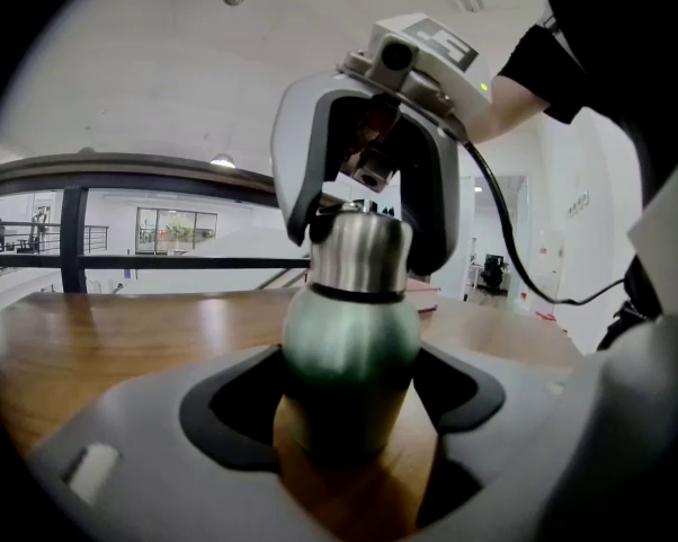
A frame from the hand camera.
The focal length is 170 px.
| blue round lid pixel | not in view |
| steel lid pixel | (360, 247) |
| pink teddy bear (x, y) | not found |
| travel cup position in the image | (351, 338) |
